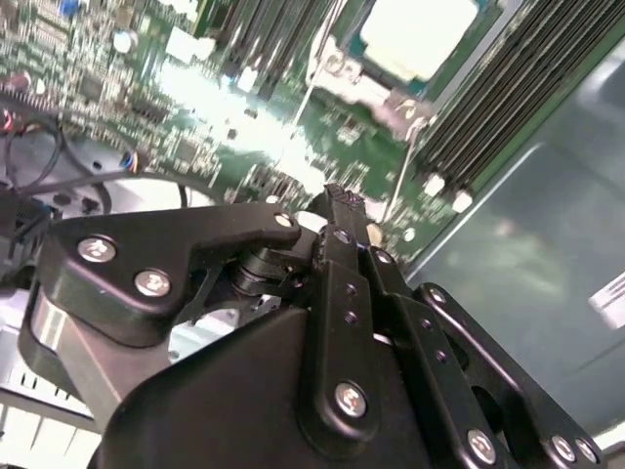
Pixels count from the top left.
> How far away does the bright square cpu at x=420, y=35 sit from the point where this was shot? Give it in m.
0.182
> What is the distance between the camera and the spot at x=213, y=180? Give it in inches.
9.3
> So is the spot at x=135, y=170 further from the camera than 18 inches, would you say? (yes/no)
No.
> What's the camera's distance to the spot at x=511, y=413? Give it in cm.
9.2
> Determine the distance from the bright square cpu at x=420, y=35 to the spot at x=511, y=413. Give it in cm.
16.4
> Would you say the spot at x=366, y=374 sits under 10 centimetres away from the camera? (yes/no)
Yes.
